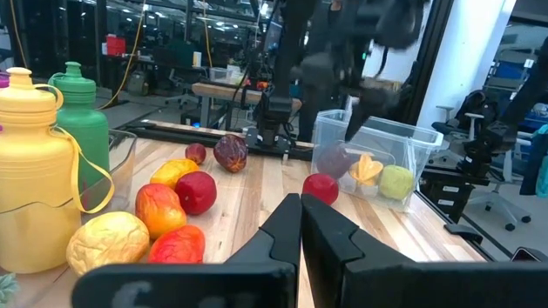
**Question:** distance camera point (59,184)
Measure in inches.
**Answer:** 10.9 inches

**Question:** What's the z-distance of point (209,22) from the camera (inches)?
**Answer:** 168.5 inches

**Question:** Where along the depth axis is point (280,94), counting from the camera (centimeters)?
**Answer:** 70.0 centimeters

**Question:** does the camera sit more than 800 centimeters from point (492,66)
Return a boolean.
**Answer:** false

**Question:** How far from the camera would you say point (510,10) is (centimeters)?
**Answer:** 332.4 centimeters

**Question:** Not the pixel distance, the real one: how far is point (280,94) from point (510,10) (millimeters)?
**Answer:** 4157 millimeters

